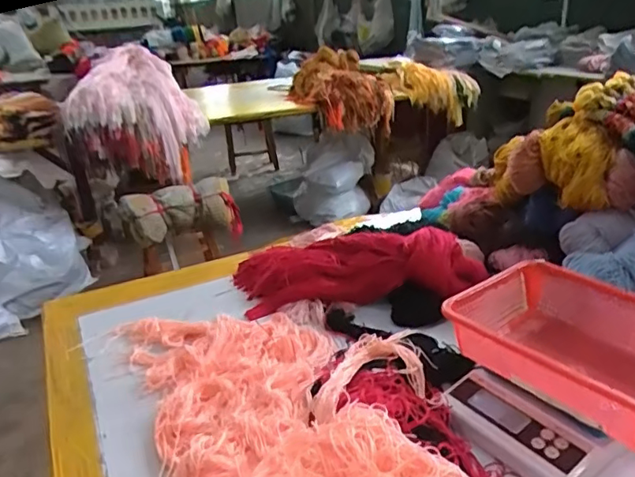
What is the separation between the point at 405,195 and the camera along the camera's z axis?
286.5 cm

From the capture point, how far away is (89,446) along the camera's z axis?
0.575 meters

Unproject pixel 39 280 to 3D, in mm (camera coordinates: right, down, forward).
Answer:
(-1144, 174, 2219)

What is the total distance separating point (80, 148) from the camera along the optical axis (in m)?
2.117

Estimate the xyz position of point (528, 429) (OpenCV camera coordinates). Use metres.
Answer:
(0.208, 0.187, 0.515)

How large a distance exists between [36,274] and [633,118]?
2.180 meters

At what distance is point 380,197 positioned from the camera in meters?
2.811

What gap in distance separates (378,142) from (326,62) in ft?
1.767

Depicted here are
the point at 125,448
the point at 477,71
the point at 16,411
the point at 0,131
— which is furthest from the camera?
the point at 477,71

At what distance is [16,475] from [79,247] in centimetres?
124.8

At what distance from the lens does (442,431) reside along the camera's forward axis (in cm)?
52.3

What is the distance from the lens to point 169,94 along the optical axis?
215.6 centimetres

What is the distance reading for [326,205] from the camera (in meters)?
2.466

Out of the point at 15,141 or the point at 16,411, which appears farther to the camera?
the point at 15,141

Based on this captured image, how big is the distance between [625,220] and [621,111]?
0.162 metres

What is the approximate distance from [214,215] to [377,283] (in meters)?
1.256

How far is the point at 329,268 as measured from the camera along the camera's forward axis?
2.659 ft

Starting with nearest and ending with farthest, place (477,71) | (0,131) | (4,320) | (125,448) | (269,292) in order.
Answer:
(125,448) → (269,292) → (4,320) → (0,131) → (477,71)

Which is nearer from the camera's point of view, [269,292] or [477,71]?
[269,292]

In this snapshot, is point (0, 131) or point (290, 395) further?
point (0, 131)

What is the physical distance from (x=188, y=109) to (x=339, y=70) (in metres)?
0.771

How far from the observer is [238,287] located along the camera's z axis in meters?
0.888

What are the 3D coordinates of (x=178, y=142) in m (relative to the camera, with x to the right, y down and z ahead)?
(-0.527, -0.365, 2.030)
